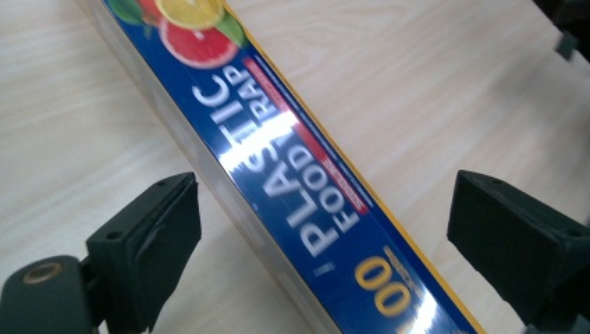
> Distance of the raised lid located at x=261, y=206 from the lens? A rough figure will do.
I'd need a view that shows the raised lid, and this one doesn't.
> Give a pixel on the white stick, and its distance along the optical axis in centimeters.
I can't tell, because I don't see any white stick.
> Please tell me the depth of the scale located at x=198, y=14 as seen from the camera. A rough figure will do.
I don't see any scale in this image.
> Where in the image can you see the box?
x=292, y=173
